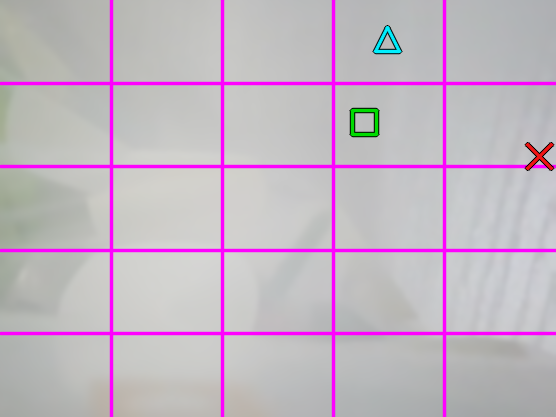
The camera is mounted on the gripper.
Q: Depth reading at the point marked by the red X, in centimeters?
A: ~14 cm
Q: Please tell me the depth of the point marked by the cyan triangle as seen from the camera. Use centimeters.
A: ~14 cm
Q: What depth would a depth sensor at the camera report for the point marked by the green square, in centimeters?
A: ~14 cm
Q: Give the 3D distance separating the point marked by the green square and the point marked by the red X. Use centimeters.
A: ~4 cm
